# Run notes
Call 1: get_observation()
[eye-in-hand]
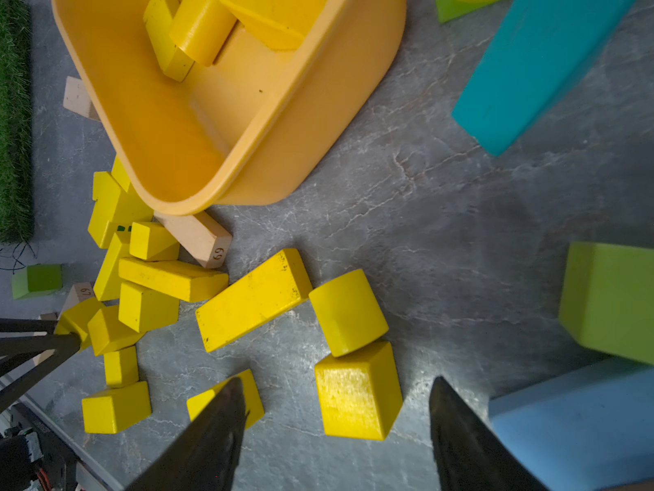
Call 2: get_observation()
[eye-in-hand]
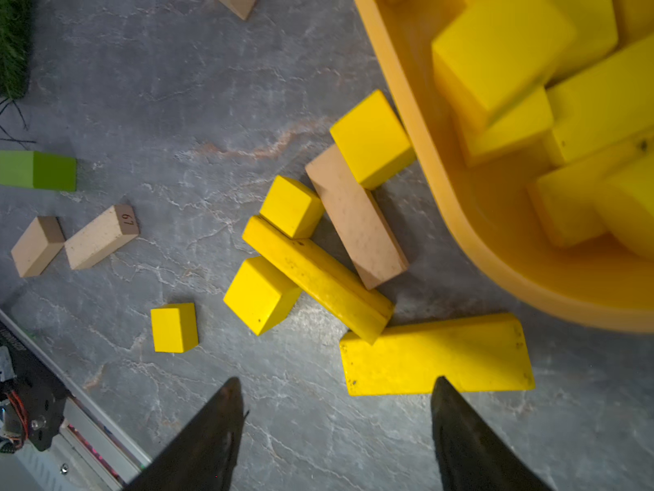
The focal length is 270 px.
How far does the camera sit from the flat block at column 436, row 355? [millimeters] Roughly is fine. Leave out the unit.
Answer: 137
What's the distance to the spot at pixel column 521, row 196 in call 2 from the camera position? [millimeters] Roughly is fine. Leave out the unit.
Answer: 130
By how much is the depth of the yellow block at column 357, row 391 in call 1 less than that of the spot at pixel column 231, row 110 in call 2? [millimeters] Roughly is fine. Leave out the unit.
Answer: 71
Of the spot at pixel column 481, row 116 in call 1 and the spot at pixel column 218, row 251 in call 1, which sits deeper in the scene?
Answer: spot at pixel column 218, row 251 in call 1
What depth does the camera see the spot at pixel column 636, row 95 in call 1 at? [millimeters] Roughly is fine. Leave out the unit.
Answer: 96
